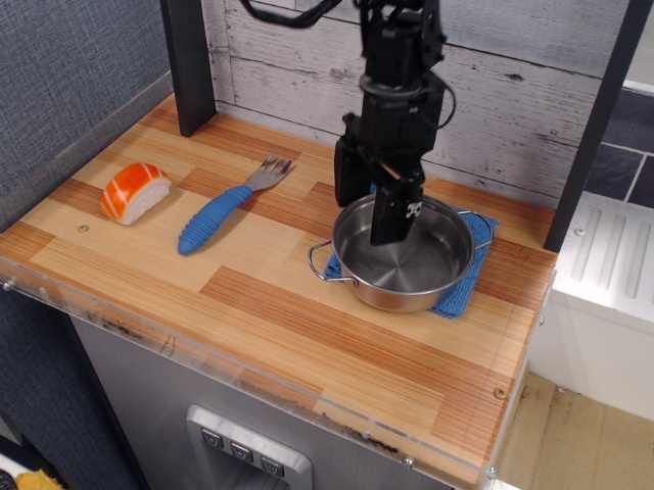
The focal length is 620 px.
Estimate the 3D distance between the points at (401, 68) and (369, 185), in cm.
11.9
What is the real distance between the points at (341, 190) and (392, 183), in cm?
6.3
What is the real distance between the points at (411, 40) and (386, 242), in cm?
13.9
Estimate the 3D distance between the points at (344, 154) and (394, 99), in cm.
7.7
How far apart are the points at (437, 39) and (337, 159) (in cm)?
11.6
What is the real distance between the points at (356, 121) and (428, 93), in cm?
6.7
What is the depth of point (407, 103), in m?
0.399
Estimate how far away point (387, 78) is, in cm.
38.8
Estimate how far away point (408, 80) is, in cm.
39.0
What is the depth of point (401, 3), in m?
0.358
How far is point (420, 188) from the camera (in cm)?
40.9
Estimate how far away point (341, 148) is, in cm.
45.4
